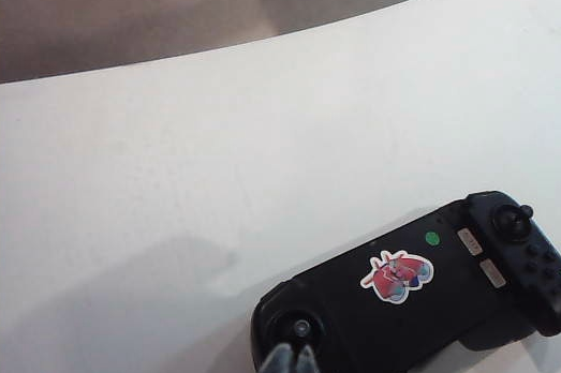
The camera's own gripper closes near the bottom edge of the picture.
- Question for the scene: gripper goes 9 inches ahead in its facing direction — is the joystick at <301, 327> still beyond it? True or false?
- False
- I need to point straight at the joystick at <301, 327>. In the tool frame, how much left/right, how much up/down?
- Left by 0.5 inches; down by 5.1 inches
